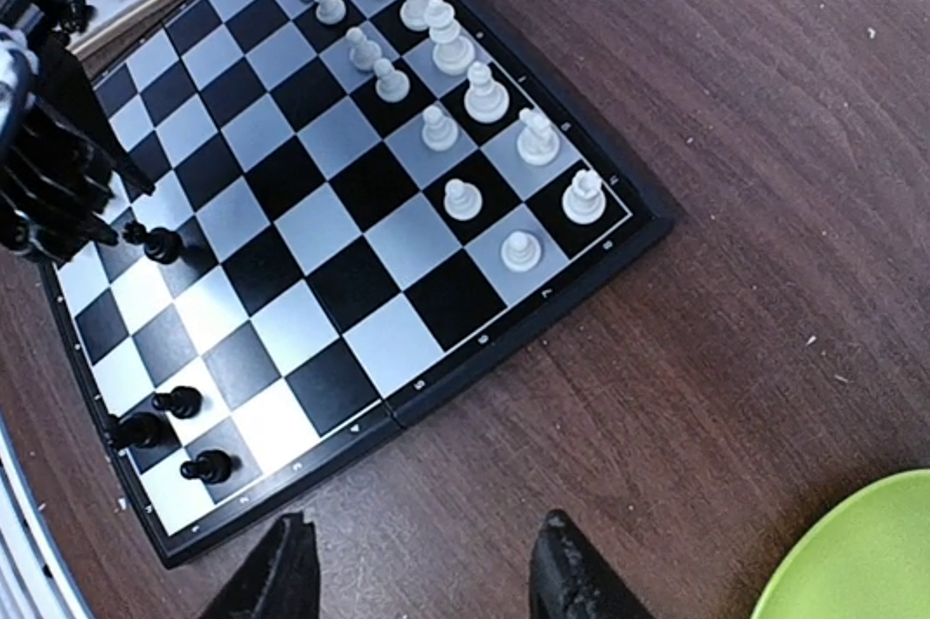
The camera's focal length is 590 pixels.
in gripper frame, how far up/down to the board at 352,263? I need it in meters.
0.031 m down
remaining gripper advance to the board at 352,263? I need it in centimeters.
Approx. 16.3 cm
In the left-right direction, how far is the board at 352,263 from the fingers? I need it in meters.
0.028 m left
